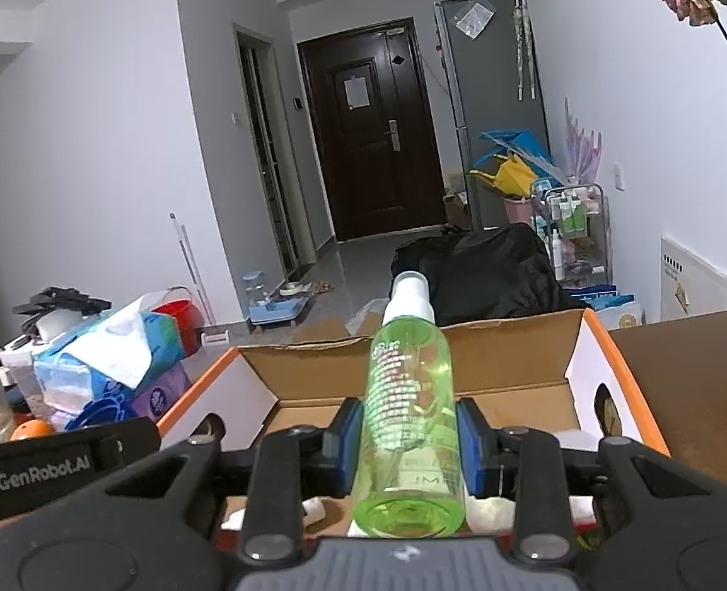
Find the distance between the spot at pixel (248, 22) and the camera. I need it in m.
3.292 m
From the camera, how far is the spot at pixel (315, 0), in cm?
401.8 cm
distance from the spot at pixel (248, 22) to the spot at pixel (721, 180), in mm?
3627 mm
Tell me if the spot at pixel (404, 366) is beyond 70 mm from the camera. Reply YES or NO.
YES
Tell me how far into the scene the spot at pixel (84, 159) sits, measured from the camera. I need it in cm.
262.0 cm
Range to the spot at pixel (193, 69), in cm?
246.6 cm
